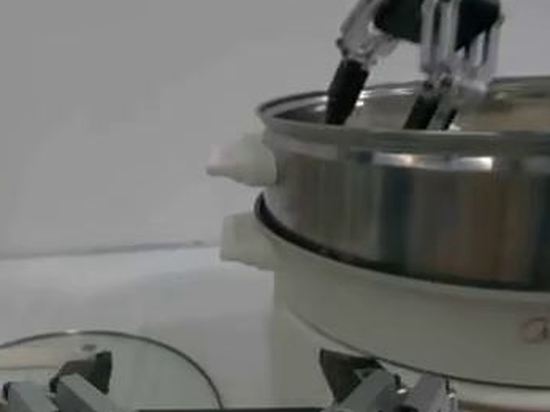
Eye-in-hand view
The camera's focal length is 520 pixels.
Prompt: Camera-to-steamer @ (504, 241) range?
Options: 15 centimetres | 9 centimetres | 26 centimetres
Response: 26 centimetres

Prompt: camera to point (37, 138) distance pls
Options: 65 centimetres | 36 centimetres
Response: 65 centimetres

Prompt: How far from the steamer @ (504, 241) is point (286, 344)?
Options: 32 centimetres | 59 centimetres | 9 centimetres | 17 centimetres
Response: 17 centimetres

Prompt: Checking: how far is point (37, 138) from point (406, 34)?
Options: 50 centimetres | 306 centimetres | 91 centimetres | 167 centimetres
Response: 50 centimetres

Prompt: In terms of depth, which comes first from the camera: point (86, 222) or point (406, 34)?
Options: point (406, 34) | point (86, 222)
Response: point (406, 34)

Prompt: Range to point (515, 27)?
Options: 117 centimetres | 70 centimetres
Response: 70 centimetres

